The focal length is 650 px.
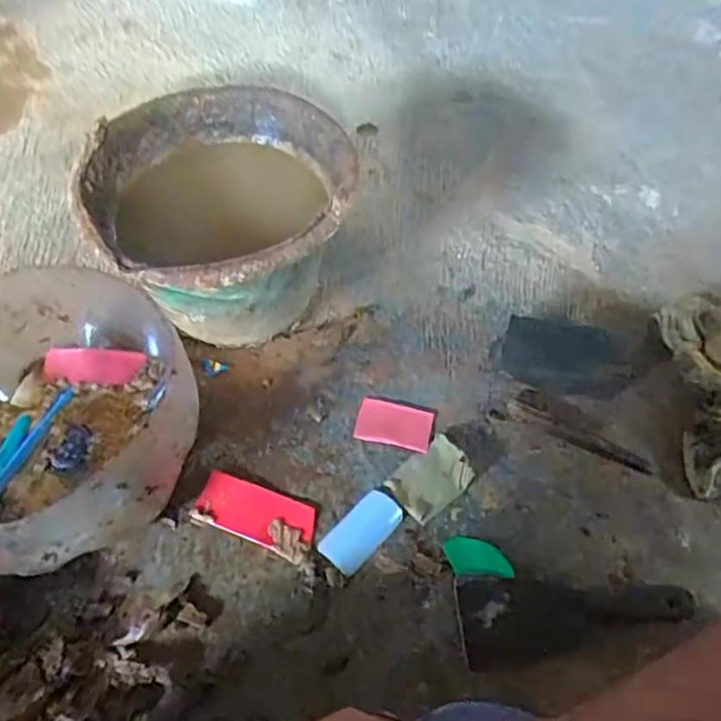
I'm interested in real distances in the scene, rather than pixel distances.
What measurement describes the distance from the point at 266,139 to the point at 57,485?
0.410 meters

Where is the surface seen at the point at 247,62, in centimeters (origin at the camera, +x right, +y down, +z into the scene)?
(-17.6, -46.2, 101.2)

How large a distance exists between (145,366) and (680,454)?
0.519 m

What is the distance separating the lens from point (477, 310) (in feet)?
2.372

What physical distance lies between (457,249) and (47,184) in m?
0.514

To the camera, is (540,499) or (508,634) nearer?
(508,634)

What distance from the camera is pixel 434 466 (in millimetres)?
609

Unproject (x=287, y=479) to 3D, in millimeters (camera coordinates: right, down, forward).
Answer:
(-67, 109, 598)

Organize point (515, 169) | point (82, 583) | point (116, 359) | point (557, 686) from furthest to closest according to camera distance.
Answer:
point (515, 169), point (116, 359), point (82, 583), point (557, 686)

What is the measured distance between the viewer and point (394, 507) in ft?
1.901

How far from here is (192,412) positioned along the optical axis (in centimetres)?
54.2

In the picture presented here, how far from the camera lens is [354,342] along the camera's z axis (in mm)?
687

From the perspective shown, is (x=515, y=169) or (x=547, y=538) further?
(x=515, y=169)

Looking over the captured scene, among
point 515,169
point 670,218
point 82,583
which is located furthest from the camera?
point 515,169

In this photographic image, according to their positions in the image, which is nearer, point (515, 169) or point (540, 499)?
point (540, 499)

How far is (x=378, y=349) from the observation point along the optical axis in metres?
0.680

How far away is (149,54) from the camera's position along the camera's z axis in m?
1.025

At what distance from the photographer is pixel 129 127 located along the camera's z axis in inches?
25.31

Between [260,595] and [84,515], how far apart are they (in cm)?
16.1

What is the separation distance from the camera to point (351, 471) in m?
0.608

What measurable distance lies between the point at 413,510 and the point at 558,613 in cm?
14.4

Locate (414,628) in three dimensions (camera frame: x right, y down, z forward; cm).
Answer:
(4.4, 21.7, 52.9)

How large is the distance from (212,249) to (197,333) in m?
0.255
